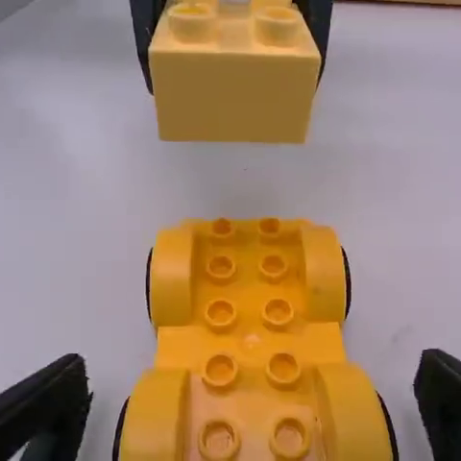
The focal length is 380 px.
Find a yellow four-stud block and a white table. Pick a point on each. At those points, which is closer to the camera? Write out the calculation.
Yellow four-stud block: pixel (232, 96), depth ≈ 7.5 cm
White table: pixel (30, 250), depth ≈ 15.1 cm
Compare the depths: 7.5 < 15.1
Answer: yellow four-stud block
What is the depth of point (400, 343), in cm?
12.6
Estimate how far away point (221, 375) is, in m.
0.10
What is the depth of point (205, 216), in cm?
16.6
